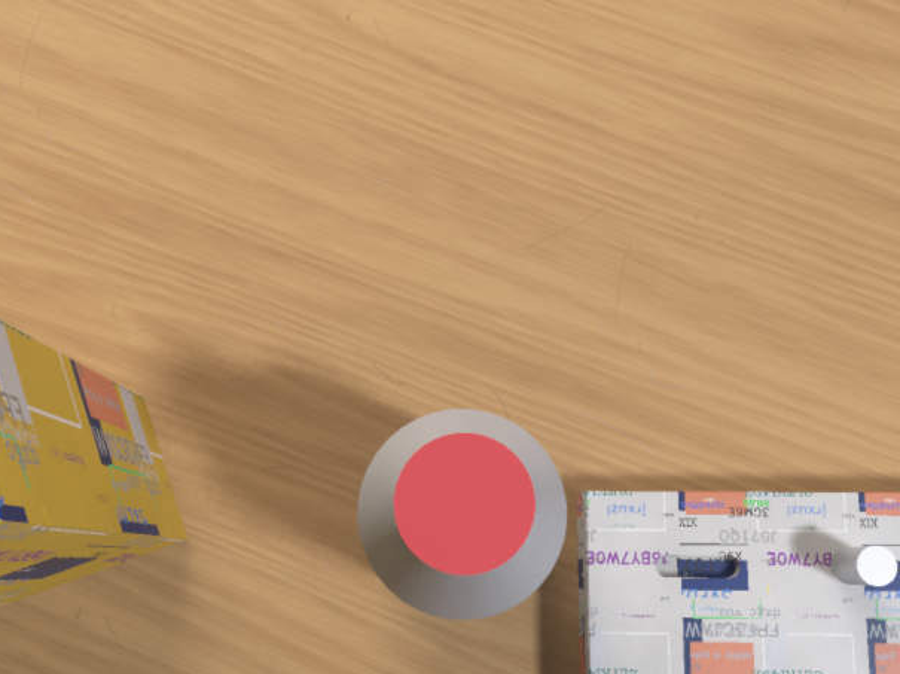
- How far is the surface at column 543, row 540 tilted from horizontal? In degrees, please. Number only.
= 66
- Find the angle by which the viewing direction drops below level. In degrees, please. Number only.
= 79
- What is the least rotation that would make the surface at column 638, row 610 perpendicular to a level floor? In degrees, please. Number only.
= 90
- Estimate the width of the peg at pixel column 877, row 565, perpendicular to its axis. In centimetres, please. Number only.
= 1
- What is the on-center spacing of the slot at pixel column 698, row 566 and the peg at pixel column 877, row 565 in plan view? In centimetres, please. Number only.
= 5
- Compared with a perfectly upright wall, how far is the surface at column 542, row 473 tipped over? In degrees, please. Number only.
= 24
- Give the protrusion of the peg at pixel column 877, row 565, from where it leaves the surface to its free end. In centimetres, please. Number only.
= 2
